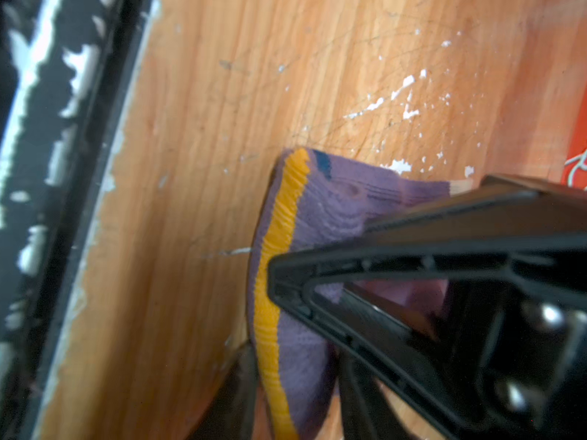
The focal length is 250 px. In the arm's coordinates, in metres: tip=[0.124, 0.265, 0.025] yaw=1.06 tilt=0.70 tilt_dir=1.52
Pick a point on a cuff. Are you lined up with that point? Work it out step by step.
Cuff: pixel (278, 235)
Spot straight below the gripper: (295, 352)
Offset right in the image ≈ -0.008 m
Offset up in the image ≈ 0.046 m
Image right, in the arm's axes = (cos(yaw), sin(yaw)) = (cos(1.06), sin(1.06)) = (0.489, 0.872)
Image up, in the arm's axes = (-sin(yaw), cos(yaw)) = (-0.872, 0.489)
Move = offset right · image right + offset up · image up = -0.008 · (0.489, 0.872) + 0.046 · (-0.872, 0.489) = (-0.044, 0.016) m
New position = tip + move = (0.124, 0.265) + (-0.044, 0.016) = (0.080, 0.281) m
Distance to move = √((-0.044)² + 0.016²) = 0.047 m
Lined up (within 0.02 m)? 0.047 ≥ 0.02, so no
